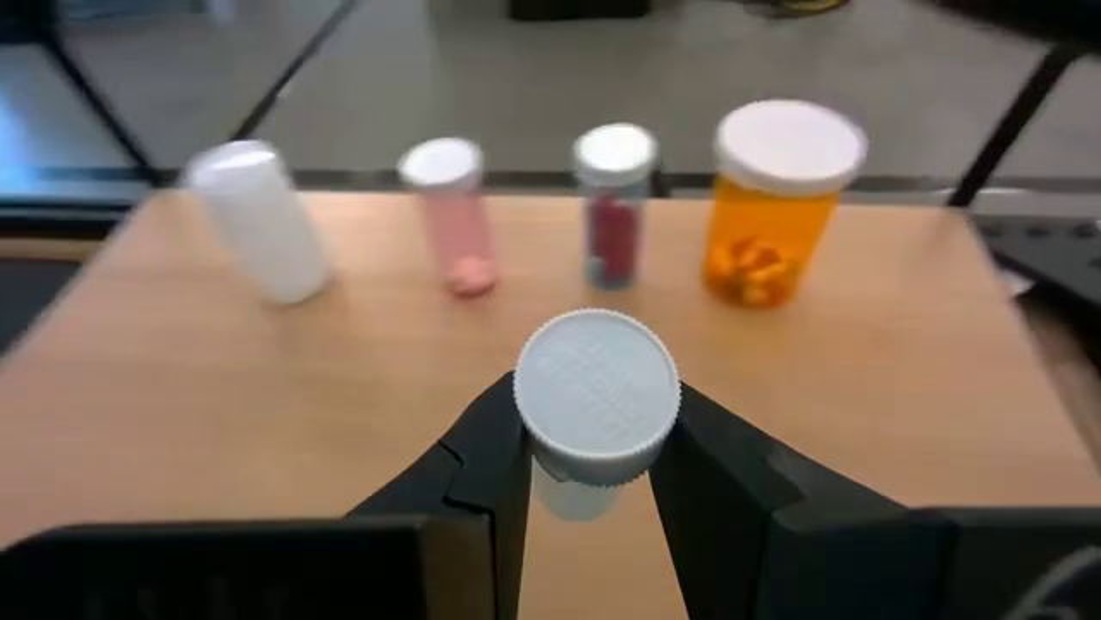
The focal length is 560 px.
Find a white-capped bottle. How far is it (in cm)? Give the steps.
Location: (596, 400)
Opposite edges: (579, 311), (617, 486)
Span in pixels = sqrt((617 - 579)^2 + (486 - 311)^2) = 179 px
Physical span ≈ 2.9 cm
Depth = focal length * physical span / span in pixels = 560 * 2.9 / 179 = 9.1 cm
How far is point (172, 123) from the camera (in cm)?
210.1
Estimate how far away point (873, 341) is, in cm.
20.8
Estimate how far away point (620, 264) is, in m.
0.221
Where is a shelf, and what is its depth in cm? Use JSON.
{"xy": [258, 414], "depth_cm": 20.5}
